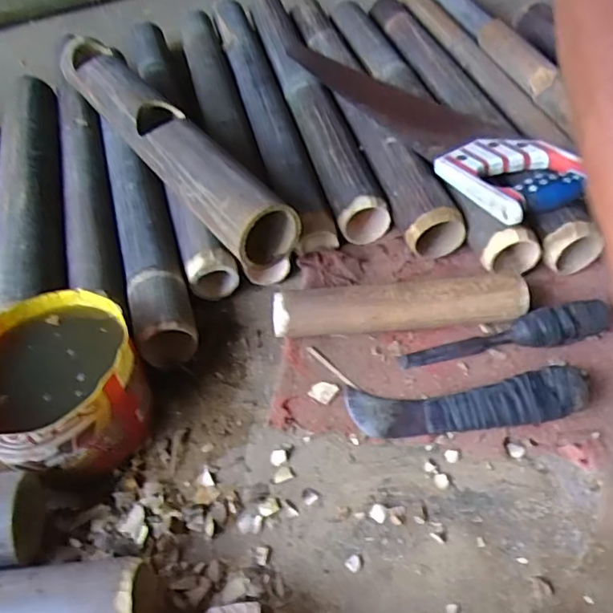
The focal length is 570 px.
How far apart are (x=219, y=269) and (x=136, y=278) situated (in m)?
0.085

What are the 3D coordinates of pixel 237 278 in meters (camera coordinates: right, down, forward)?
(-0.075, -0.031, 0.623)

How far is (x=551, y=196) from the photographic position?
1.877 ft

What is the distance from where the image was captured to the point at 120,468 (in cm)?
51.8

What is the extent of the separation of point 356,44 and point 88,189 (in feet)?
1.562

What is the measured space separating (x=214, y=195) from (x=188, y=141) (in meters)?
0.094

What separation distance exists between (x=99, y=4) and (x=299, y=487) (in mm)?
1220

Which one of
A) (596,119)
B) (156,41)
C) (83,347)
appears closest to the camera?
(596,119)

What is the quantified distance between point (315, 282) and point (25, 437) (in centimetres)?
31.7

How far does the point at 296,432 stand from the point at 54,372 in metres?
0.221

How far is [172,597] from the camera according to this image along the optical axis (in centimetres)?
44.0

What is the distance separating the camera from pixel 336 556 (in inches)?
18.17

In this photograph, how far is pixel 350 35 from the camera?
0.928 metres

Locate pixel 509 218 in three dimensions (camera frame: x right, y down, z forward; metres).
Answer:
(0.199, -0.086, 0.566)

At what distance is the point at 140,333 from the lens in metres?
0.558

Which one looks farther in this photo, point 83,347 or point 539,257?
point 539,257

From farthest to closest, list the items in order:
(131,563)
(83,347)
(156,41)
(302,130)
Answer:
(156,41), (302,130), (83,347), (131,563)

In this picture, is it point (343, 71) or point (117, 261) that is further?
point (343, 71)

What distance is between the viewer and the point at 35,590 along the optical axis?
1.274 ft

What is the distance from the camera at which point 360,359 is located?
1.869 feet

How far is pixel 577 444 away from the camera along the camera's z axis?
1.617 feet

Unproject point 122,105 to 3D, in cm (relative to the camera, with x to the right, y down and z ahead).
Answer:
(-22.1, -24.1, 69.1)

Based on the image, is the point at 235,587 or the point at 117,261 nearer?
the point at 235,587
